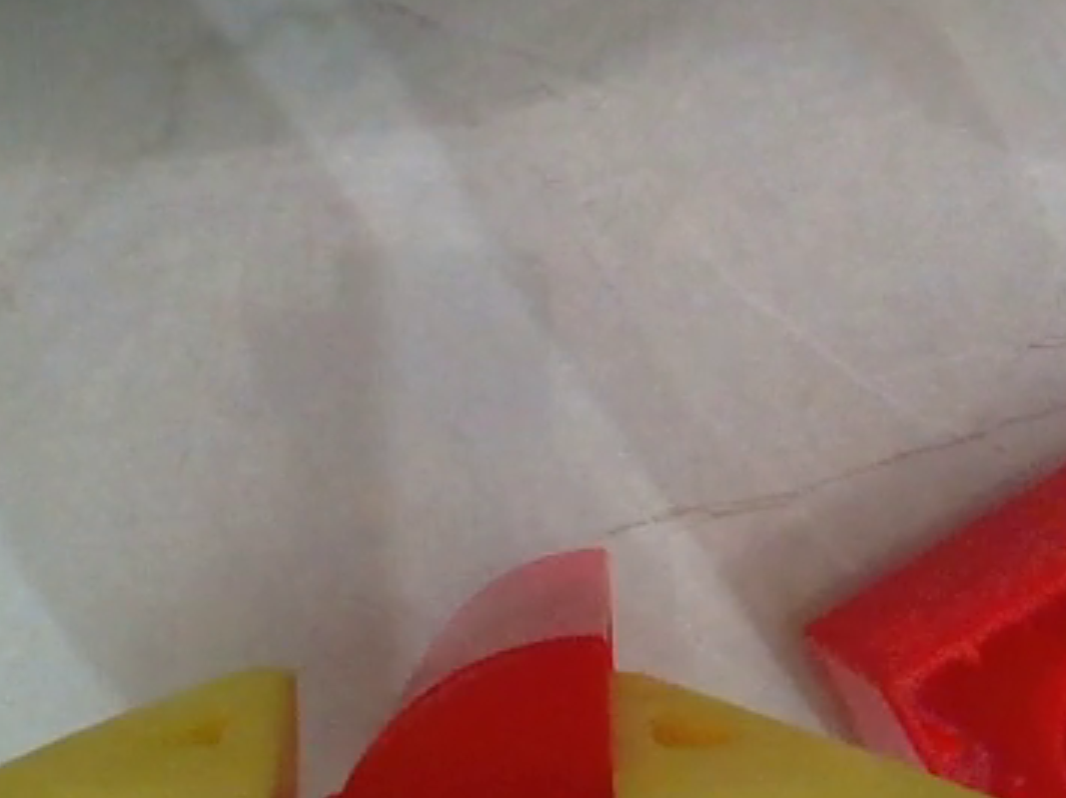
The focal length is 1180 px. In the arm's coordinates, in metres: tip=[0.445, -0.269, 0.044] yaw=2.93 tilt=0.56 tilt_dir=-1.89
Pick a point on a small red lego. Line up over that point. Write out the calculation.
Small red lego: pixel (499, 766)
Spot straight below the gripper: (443, 737)
Gap right in the image ≈ 0.003 m
Gap up in the image ≈ 0.003 m
Image right, in the arm's axes = (cos(yaw), sin(yaw)) = (cos(2.93), sin(2.93)) = (-0.978, 0.210)
Image up, in the arm's axes = (-sin(yaw), cos(yaw)) = (-0.210, -0.978)
Move = gap right × image right + gap up × image up = 0.003 × (-0.978, 0.210) + 0.003 × (-0.210, -0.978) = (-0.004, -0.002) m
New position = tip + move = (0.445, -0.269) + (-0.004, -0.002) = (0.441, -0.271) m
Length of the move = √((-0.004)² + (-0.002)²) = 0.004 m
Lined up to begin with (within 0.02 m)? 0.004 < 0.02, so yes
